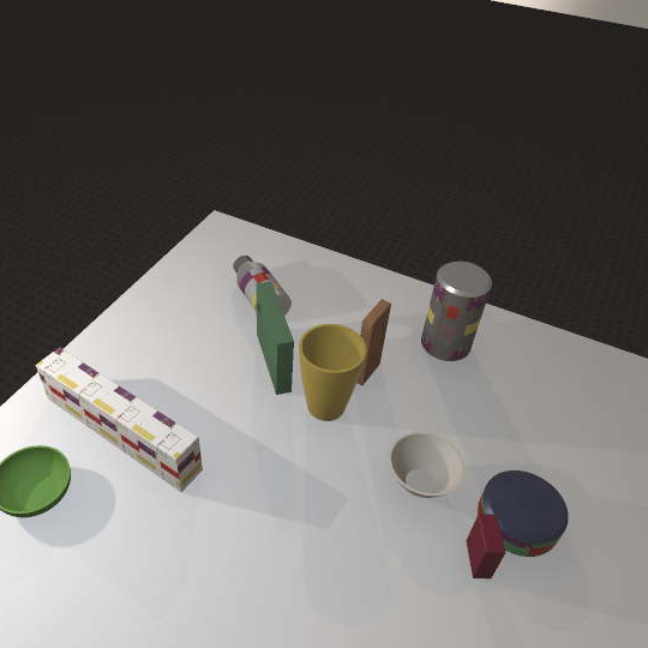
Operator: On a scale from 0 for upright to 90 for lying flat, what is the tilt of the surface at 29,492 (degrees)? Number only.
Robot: 90
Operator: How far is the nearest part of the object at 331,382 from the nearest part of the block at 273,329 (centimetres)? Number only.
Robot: 1.1
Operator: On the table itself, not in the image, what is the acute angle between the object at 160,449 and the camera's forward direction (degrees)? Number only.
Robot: 61
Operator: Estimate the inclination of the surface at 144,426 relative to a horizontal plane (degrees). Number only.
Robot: 0
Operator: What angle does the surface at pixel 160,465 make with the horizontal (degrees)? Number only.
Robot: 90
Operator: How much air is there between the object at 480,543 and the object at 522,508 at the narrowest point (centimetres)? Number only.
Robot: 0.6
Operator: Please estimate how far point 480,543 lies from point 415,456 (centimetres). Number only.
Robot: 12.8
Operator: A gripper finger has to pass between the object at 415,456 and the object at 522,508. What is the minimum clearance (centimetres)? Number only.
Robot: 2.6
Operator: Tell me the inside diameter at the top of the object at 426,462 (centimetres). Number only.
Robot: 7.5
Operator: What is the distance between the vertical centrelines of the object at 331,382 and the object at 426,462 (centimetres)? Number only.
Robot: 14.6
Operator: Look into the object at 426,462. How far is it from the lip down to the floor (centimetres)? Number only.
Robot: 3.9
